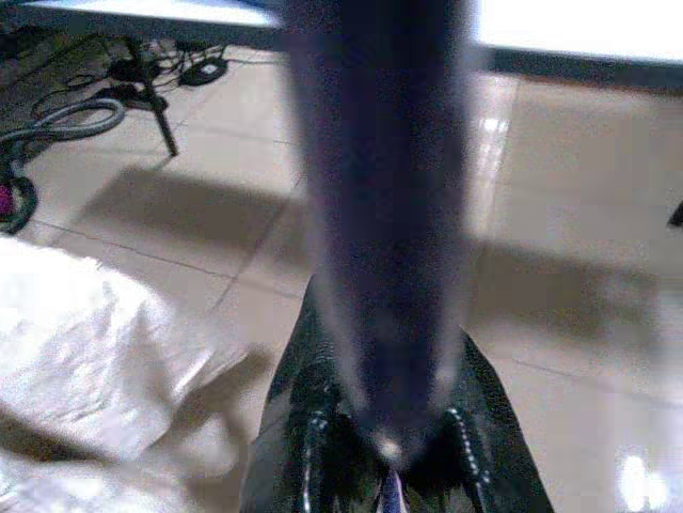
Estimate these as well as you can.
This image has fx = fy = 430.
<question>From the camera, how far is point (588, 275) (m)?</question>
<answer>about 0.851 m</answer>
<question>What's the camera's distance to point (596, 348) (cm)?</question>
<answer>about 79.9 cm</answer>
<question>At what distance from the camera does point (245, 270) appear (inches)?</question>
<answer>about 34.9 in</answer>
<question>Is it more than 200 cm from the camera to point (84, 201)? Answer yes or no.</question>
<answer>no</answer>
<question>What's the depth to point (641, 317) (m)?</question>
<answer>about 0.819 m</answer>
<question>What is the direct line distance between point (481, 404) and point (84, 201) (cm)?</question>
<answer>about 113.2 cm</answer>
